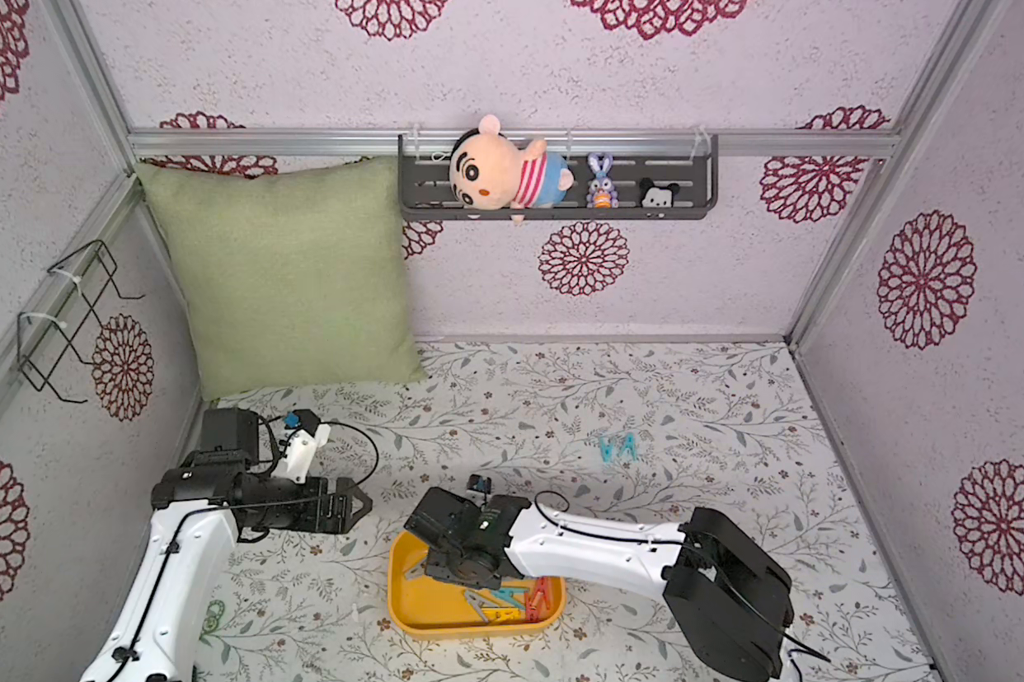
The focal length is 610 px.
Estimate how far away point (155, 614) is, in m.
0.458
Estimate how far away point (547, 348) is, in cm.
123.7
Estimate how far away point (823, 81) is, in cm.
90.6
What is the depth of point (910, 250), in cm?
96.8
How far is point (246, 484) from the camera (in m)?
0.607
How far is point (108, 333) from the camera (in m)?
0.938
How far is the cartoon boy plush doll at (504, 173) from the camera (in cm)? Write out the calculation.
True size: about 17.0 cm
Edges: (453, 143), (555, 203)
Apparent size = sqrt((555 - 453)^2 + (203 - 143)^2) = 118 px
Depth = focal length * true size / apparent size = 610 * 17.0 / 118 = 87.9 cm
